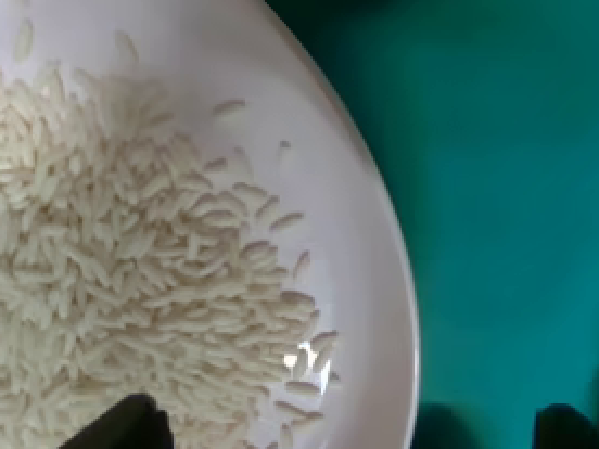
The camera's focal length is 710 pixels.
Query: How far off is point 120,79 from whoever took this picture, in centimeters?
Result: 12.2 centimeters
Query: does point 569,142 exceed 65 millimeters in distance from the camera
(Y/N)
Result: Y
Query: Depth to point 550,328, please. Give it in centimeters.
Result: 14.5 centimeters
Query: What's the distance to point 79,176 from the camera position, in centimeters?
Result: 12.8 centimeters
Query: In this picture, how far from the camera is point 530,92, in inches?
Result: 4.9 inches
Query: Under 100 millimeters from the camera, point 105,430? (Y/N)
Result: Y
